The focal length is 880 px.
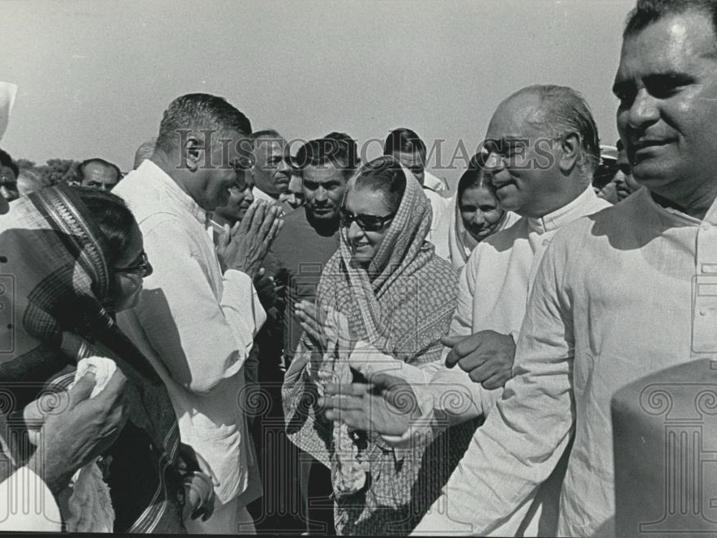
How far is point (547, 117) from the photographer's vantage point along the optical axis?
2766mm

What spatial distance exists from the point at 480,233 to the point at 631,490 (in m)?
0.91

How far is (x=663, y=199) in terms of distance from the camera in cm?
254

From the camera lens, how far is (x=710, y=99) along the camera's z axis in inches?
97.1

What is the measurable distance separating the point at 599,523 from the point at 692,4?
5.00ft

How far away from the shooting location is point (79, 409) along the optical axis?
292 centimetres

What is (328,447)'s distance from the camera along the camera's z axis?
114 inches

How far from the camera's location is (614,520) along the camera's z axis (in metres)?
2.62

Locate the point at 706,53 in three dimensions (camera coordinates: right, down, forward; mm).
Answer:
(975, -604, 2461)

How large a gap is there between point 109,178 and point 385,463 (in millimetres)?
1323

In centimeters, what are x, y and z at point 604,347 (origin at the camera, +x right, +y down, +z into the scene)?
(72, 23, 256)

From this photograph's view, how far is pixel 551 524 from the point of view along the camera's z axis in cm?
275

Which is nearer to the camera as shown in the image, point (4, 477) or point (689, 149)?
point (689, 149)

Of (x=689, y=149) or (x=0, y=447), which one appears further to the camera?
(x=0, y=447)

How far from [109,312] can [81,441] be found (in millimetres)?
441

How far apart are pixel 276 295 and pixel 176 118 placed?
0.68 metres

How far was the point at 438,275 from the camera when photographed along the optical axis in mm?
2837

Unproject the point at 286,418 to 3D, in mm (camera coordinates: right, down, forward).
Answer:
(-241, 498, 2919)

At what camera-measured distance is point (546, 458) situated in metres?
2.65

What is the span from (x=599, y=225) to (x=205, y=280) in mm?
1271
